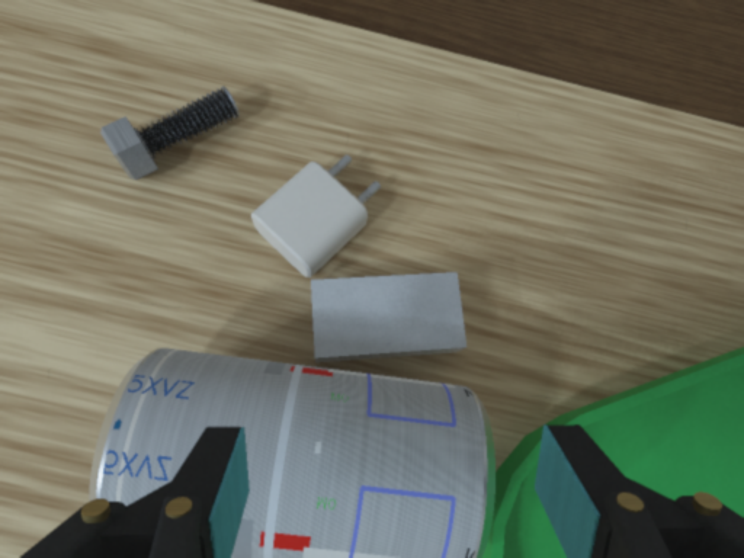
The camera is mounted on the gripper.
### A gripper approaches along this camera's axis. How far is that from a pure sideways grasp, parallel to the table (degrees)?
Approx. 74 degrees.

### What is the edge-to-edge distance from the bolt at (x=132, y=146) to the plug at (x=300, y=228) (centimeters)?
Approx. 4.3 centimetres.

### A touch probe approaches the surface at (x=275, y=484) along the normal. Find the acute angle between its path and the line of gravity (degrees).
Approx. 8 degrees.

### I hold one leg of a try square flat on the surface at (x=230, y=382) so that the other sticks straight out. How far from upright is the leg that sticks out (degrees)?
Approx. 44 degrees.

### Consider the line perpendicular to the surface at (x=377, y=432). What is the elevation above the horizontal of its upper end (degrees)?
Approx. 67 degrees.

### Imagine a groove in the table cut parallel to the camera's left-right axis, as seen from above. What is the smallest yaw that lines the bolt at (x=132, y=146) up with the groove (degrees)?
Approx. 33 degrees.

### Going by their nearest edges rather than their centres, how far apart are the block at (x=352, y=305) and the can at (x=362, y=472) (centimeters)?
Approx. 0.8 centimetres.

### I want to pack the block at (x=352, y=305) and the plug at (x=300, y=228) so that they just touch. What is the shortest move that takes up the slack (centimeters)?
Approx. 0.5 centimetres.

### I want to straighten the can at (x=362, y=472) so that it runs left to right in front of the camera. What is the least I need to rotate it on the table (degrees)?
Approx. 7 degrees.

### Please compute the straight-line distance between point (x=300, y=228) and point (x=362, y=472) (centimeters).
Approx. 10.6 centimetres.

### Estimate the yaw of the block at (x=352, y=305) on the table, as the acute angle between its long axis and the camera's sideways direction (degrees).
Approx. 5 degrees.

